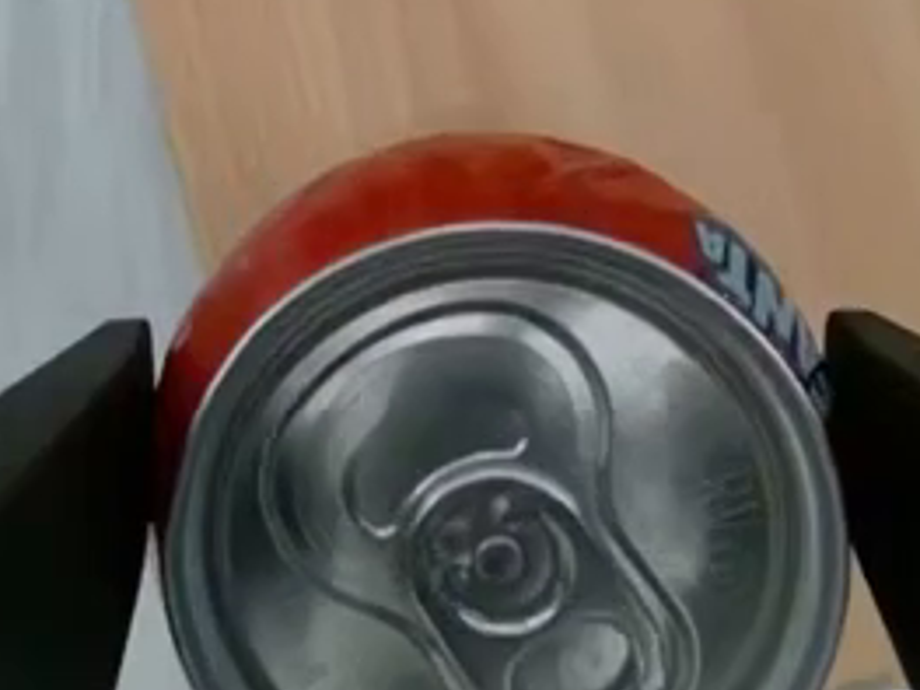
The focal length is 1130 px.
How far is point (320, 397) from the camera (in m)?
0.091
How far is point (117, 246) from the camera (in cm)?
27.1
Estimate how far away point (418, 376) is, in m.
0.091
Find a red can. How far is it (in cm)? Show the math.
Position in the image: (501, 530)
Endpoints: (166, 481), (834, 481)
Span in the image = 834 − 166 = 668 px
True span ≈ 5.4 cm
Distance from the camera = focal length × true span ÷ span in the image = 1130 × 5.4 ÷ 668 = 9.1 cm
